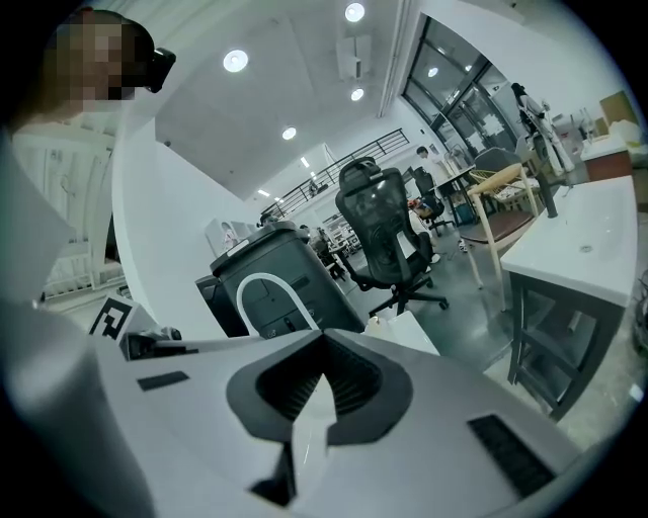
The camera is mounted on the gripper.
Taking the point at <375, 181> as the reference, how far behind it is the point at <398, 137> in depth? Answer: 4.07 metres.
Does the faucet at <267, 277> fall at a range of less than 0.6 metres from the camera? Answer: Yes.
Determine whether the point at <295, 153> is located at a distance greater than 10 metres from the camera. Answer: No.
